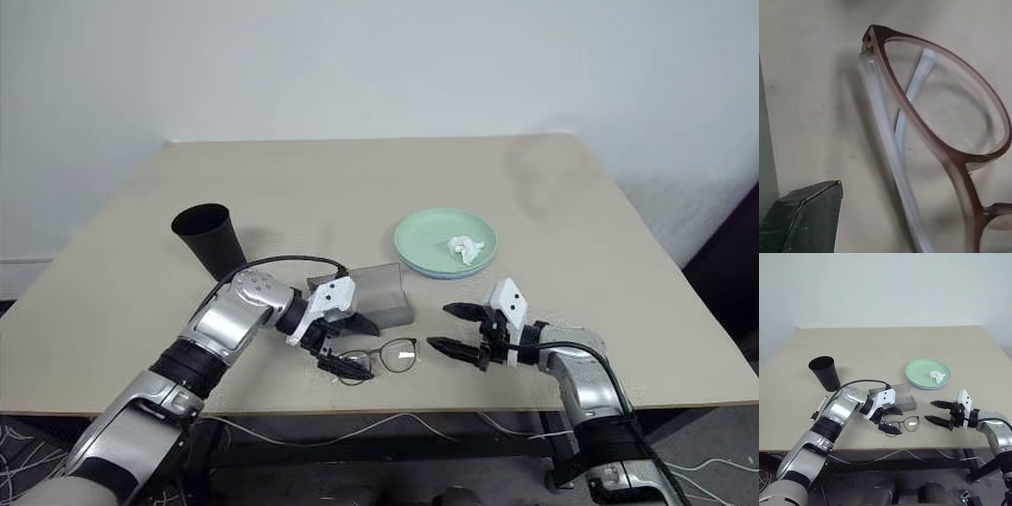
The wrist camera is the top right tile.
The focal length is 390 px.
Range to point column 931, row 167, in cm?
Approximately 12.5 cm.
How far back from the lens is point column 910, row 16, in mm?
156 mm or so.
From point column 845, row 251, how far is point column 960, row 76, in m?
0.075 m or so.
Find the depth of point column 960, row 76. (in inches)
Somewhere near 5.6 in.
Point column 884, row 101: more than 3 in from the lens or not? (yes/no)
Yes
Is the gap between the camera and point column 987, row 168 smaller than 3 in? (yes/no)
No
